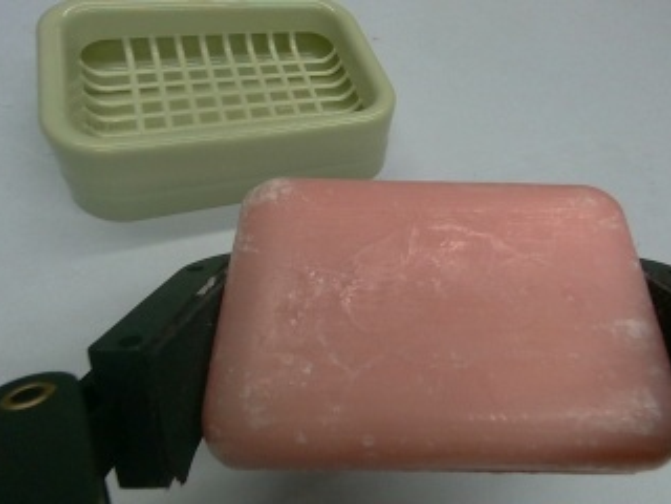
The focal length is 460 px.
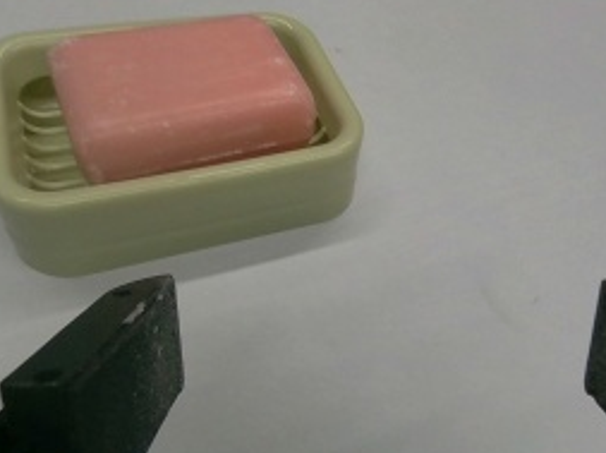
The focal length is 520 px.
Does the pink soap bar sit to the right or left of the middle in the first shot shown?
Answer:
right
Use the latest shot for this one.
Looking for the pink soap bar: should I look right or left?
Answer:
left
